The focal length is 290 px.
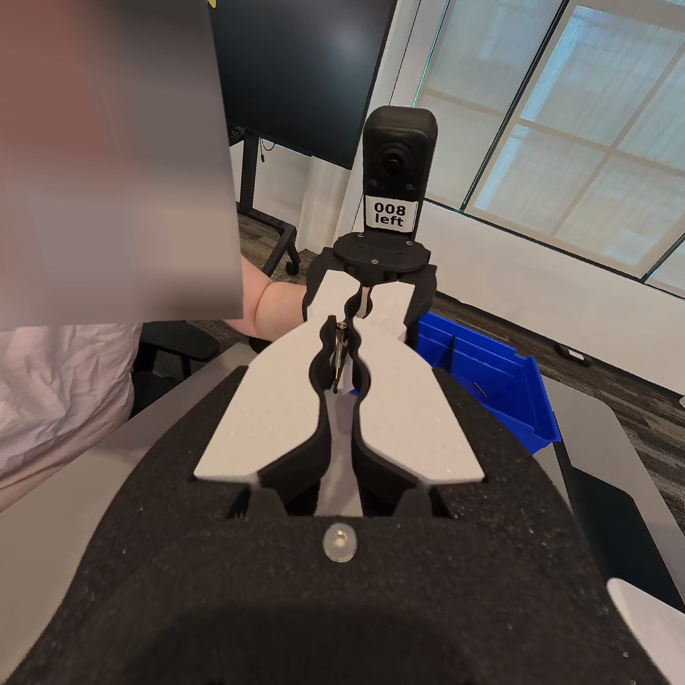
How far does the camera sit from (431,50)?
6.959 feet

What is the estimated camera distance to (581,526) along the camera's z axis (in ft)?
1.300

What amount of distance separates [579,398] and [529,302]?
237.1cm

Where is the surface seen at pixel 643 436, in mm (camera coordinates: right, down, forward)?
(2058, 645, 1965)

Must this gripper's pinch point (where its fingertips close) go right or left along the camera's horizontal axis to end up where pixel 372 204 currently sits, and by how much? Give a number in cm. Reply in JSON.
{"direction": "right", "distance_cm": 2.3}

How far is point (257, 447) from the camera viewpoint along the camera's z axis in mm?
68

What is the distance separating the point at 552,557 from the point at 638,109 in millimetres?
3175

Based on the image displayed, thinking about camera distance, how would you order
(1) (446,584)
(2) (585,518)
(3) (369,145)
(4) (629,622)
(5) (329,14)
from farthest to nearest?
1. (5) (329,14)
2. (2) (585,518)
3. (4) (629,622)
4. (3) (369,145)
5. (1) (446,584)

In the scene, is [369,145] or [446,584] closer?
[446,584]

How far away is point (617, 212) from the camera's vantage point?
2.216m

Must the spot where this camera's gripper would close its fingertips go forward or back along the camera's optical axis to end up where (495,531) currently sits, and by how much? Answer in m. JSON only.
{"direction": "back", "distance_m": 0.089}

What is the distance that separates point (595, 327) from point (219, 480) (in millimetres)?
3395

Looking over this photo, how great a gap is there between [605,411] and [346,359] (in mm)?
783

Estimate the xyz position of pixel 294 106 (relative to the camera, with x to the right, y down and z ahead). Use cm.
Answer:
(-23.6, -115.6, 140.6)

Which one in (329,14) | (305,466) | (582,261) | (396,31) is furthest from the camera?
(582,261)

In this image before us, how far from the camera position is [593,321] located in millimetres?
2547

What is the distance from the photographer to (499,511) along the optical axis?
5.7cm

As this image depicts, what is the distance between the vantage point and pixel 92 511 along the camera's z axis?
0.267 m

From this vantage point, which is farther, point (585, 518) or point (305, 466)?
point (585, 518)

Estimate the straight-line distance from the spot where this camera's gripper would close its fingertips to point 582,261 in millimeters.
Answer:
3061

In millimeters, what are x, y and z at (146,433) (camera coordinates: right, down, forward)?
(-230, 106, 336)

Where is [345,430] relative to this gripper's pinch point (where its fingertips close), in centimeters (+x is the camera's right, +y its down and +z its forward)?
(0.5, 13.8, 27.2)

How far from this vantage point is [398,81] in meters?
2.238

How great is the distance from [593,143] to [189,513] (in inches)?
123.28

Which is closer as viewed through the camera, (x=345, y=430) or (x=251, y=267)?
(x=345, y=430)

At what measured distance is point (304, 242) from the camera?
2832 millimetres

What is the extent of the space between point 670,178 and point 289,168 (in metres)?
2.959
